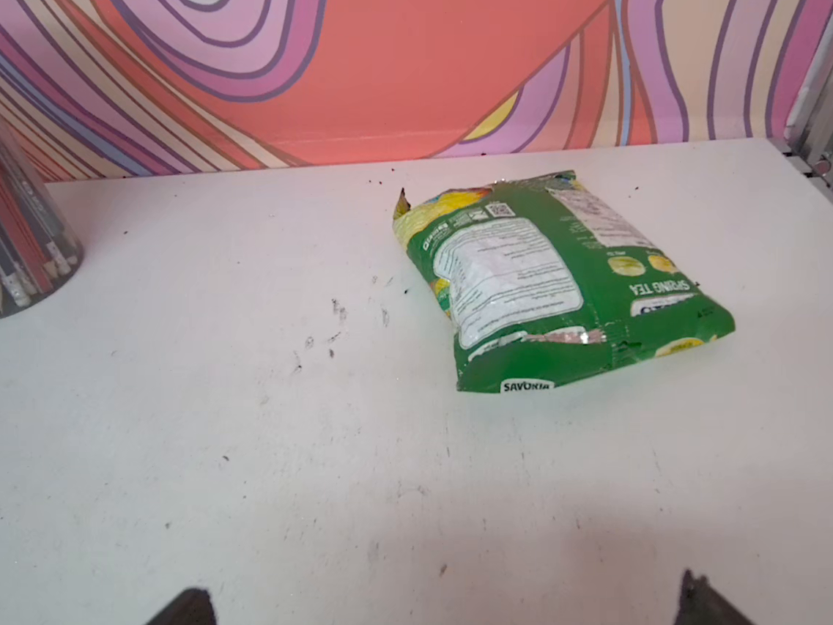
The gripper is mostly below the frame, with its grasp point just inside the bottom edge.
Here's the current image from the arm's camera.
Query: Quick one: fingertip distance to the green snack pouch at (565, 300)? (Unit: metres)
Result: 0.142 m in a straight line.
